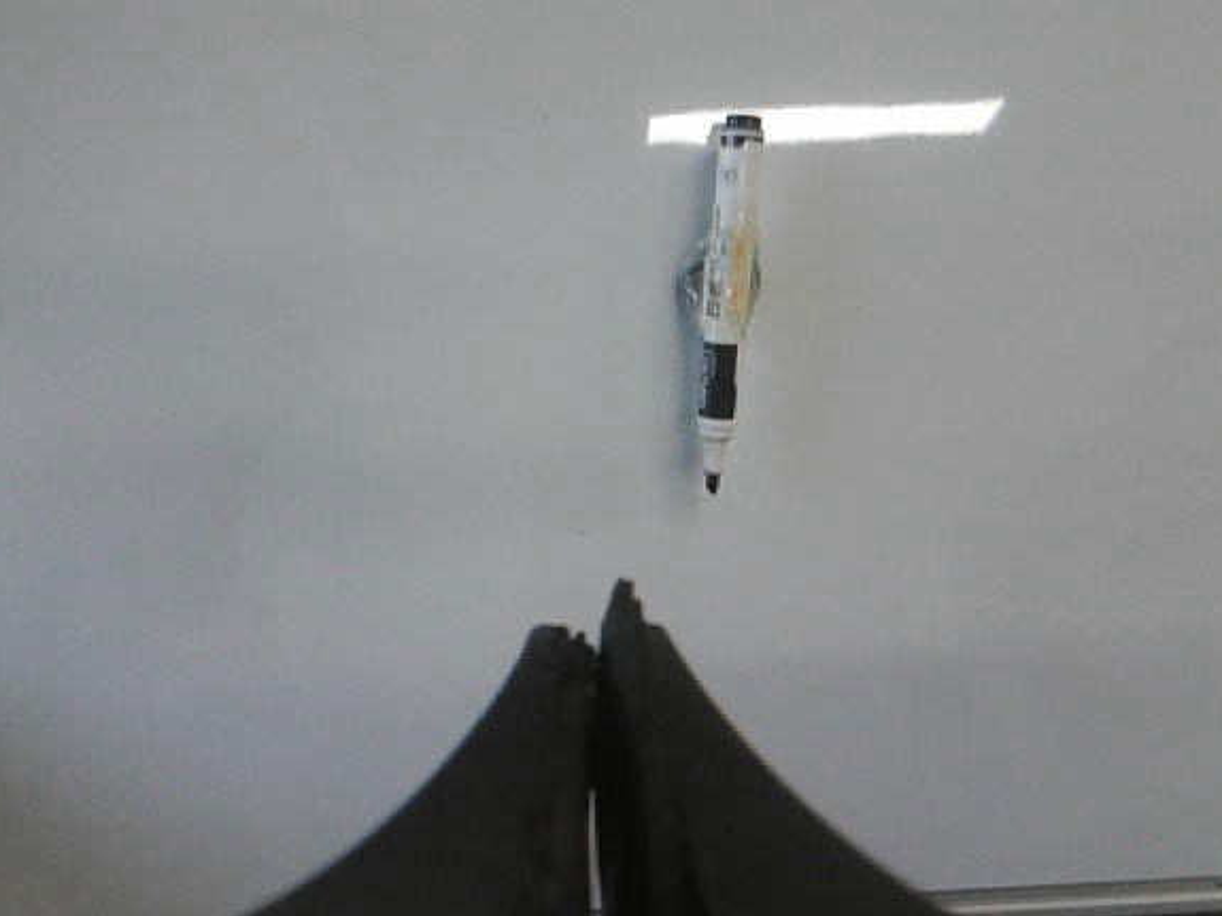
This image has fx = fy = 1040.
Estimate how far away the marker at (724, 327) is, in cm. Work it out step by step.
Physical size ≈ 13.4 cm
Opposite edges: (715, 492), (737, 116)
Size in pixels = √((737 − 715)² + (492 − 116)²) = 377 px
Distance = focal length × physical size / size in pixels = 1040 × 13.4 / 377 = 37.0 cm
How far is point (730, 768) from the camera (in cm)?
8.7
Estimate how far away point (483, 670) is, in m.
0.43
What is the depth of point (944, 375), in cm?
40.4
